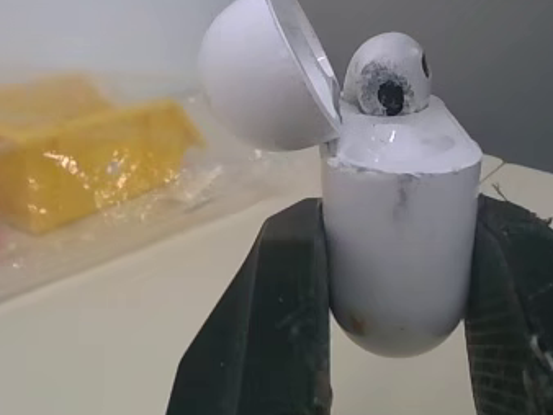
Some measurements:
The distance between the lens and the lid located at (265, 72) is 7 cm.
